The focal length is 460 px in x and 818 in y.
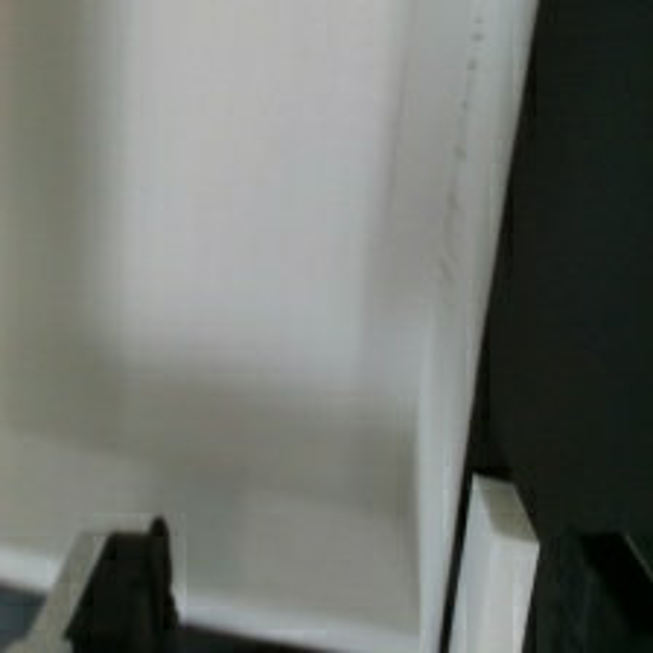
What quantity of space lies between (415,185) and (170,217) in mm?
110

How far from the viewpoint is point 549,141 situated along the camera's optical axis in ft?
0.661

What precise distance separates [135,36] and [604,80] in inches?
7.83

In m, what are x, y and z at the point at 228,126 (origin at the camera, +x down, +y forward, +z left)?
(-0.047, 0.200, 0.044)

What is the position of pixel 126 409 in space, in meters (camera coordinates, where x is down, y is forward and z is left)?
(0.024, 0.223, 0.099)

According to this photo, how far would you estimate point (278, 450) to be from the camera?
227 millimetres

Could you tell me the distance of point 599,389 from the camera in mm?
222

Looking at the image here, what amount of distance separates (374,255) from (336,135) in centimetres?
3.5

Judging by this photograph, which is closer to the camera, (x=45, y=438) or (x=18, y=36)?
(x=18, y=36)

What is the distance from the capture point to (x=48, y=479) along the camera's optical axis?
0.750 ft

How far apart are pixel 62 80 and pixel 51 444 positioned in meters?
0.099

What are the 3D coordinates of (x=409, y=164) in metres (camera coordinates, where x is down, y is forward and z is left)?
(-0.039, 0.203, -0.034)

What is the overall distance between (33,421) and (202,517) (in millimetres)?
85

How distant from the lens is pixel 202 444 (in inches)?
8.90

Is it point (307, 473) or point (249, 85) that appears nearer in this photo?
point (249, 85)

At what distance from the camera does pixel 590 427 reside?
225 mm

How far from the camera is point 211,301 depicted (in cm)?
21.4

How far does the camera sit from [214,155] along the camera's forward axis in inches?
7.94

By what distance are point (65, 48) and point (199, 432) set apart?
11.1 centimetres

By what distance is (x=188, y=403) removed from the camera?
222mm
